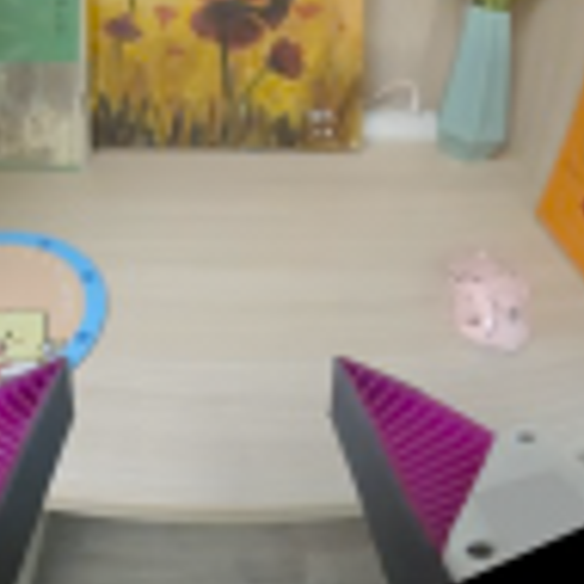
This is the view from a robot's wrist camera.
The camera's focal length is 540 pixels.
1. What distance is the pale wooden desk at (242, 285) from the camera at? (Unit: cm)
about 46.5 centimetres
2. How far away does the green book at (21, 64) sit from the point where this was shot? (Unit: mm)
about 515 millimetres
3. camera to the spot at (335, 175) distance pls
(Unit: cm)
about 62.1 centimetres
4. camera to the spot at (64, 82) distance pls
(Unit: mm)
about 533 millimetres
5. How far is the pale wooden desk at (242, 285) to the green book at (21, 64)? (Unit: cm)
about 36.4 centimetres
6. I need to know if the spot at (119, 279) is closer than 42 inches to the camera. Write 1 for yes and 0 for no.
1
